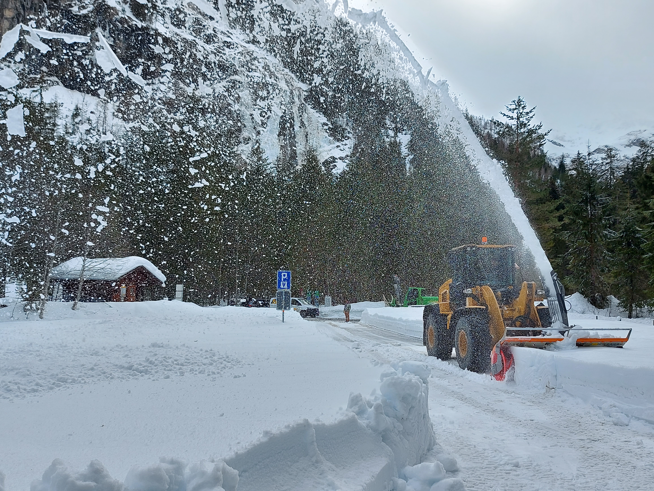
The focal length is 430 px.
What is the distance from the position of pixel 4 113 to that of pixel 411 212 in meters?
36.9

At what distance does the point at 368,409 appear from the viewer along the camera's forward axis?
3.73m

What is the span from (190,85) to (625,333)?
225 ft

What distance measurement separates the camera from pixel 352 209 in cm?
5006

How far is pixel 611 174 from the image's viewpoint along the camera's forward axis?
5116 centimetres

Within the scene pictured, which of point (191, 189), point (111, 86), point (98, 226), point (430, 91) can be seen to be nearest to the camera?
point (430, 91)

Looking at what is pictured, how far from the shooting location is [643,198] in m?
29.9

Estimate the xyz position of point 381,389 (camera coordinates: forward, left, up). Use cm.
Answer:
(407, -52, -136)

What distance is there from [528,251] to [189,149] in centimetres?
4080

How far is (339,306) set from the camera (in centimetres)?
4322

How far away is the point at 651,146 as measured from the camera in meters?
40.5

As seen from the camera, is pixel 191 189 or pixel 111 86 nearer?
pixel 191 189

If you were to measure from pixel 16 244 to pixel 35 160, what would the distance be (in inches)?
123

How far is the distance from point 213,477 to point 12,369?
4803mm

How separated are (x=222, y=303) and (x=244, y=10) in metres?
29.3

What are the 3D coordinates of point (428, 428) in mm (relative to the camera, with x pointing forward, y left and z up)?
(4270, -1008, -1815)

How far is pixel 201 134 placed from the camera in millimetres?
49312

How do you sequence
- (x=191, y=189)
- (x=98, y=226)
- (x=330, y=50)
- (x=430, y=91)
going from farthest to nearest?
(x=191, y=189), (x=330, y=50), (x=98, y=226), (x=430, y=91)

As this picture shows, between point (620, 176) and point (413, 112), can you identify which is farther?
point (620, 176)

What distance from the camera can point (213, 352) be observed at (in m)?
7.69

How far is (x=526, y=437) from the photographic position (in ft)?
15.5

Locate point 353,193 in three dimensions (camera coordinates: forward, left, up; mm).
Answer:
(51406, -3218, 6174)

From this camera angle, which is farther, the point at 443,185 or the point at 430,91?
the point at 443,185
